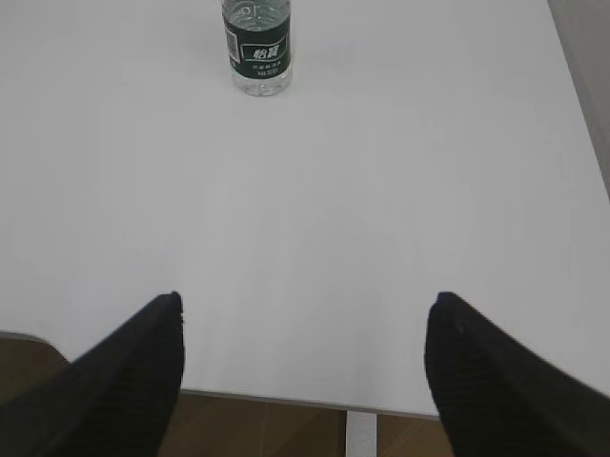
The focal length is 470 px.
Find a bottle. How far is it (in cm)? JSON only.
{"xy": [257, 24], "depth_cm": 38.9}
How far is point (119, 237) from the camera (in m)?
0.369
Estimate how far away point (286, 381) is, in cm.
31.9
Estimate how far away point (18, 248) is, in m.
0.360
